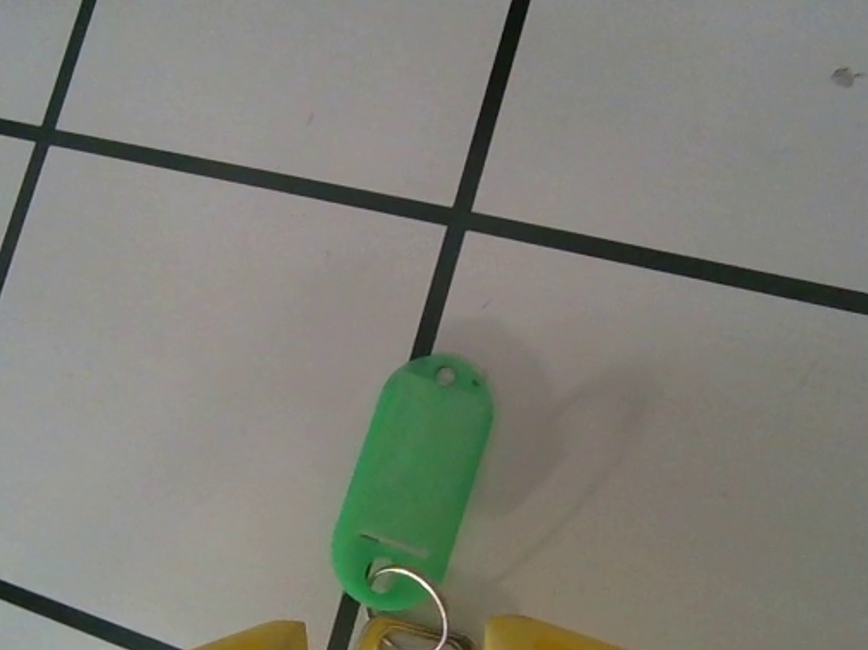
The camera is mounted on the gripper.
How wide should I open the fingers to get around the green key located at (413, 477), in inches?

0.8 inches

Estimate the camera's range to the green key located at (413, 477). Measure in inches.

4.8 inches

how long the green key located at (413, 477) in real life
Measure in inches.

1.9 inches

